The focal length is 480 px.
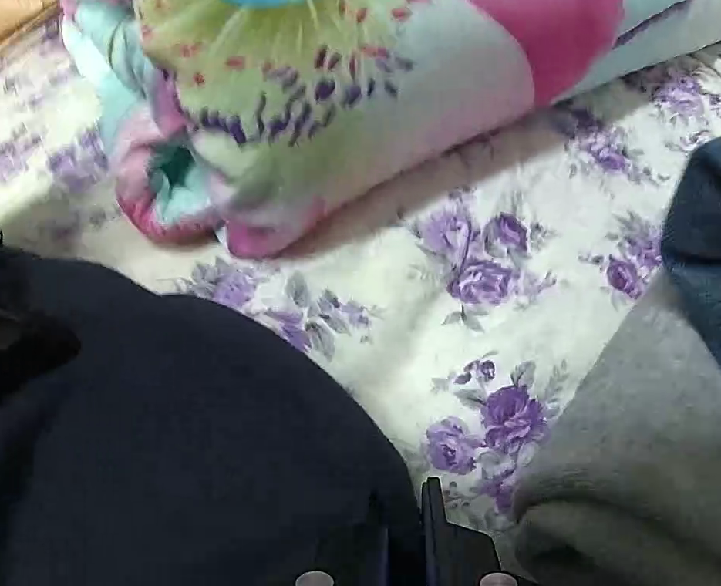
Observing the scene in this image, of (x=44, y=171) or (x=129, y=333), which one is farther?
(x=44, y=171)

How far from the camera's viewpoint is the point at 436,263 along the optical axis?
6.17 inches

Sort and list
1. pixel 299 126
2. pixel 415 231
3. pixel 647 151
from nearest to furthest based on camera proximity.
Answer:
1. pixel 299 126
2. pixel 415 231
3. pixel 647 151

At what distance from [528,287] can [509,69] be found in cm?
7.5

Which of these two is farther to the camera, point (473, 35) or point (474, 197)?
point (474, 197)

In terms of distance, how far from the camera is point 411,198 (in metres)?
0.166

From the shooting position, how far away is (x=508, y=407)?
0.129 meters

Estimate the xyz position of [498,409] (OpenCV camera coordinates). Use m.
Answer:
(0.040, 0.033, 0.129)

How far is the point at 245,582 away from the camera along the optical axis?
0.101 m

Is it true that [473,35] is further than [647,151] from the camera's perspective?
No

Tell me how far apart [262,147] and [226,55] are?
2.6 centimetres

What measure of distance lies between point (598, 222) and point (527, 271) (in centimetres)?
4.3

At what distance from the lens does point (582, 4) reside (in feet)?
0.457

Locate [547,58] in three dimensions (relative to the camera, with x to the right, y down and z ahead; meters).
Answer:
(0.063, -0.087, 0.146)

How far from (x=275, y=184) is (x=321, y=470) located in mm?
76

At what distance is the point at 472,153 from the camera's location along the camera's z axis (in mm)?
182

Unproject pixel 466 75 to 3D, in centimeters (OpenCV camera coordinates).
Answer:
(3.0, -6.7, 13.0)

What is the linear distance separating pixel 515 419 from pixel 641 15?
189 mm

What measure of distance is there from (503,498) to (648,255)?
0.363 feet

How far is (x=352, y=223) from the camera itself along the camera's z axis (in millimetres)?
159

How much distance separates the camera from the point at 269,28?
0.335ft

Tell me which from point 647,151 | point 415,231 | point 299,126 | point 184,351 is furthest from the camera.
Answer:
point 647,151

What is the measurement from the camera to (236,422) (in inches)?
4.86
